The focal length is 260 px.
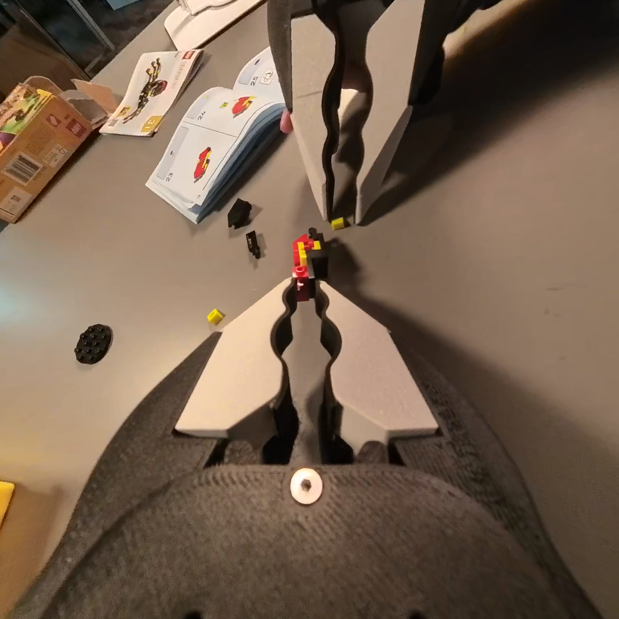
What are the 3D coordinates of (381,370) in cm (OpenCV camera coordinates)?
(2.2, 1.9, 8.1)

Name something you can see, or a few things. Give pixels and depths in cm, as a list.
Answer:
- round black plate (93, 342): 20.4 cm
- open instruction booklet (214, 151): 22.3 cm
- grey table (469, 268): 14.3 cm
- yellow brick (338, 223): 17.2 cm
- cardboard box (36, 144): 30.7 cm

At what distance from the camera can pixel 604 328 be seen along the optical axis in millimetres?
116

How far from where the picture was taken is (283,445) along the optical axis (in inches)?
5.50

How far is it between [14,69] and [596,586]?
305.1cm

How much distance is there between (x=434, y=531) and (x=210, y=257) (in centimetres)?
20.5

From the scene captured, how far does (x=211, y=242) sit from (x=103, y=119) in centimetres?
30.2

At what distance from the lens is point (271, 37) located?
0.14 m

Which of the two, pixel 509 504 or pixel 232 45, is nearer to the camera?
pixel 509 504

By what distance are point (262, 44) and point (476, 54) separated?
0.23m

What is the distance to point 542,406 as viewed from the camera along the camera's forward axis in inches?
4.46

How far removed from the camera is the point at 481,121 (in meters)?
0.17

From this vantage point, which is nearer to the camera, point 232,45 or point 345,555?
point 345,555

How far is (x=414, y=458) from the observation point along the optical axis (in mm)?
59

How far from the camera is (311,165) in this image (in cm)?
16.1

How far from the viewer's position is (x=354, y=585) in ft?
0.13

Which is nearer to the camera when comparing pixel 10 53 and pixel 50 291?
pixel 50 291

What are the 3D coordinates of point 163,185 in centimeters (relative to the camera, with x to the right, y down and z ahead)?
(-14.2, -12.0, 25.3)
